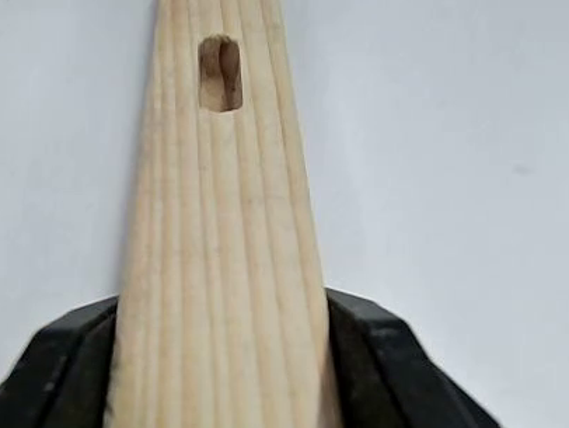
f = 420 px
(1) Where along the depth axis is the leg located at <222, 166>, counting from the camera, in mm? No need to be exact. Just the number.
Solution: 99
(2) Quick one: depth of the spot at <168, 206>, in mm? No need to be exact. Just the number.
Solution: 91
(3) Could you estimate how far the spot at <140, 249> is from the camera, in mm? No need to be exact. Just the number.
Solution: 85
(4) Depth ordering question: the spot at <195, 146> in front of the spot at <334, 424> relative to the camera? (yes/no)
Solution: No
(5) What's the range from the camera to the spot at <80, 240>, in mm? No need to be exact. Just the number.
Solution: 120
